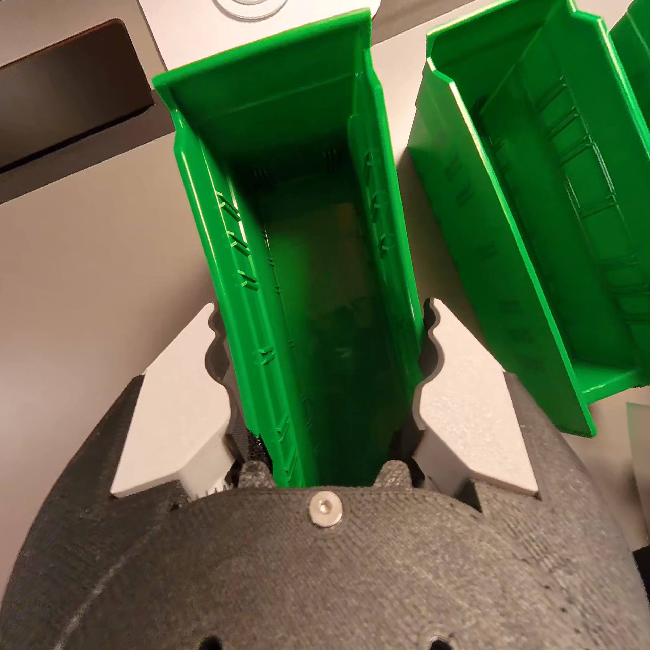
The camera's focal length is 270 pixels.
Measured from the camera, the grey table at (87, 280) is 281mm away.
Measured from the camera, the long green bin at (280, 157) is 197mm away.
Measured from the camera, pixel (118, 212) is 281mm away.
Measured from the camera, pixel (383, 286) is 192mm away.
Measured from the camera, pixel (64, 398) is 282mm away.
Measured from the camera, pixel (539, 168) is 238mm away.
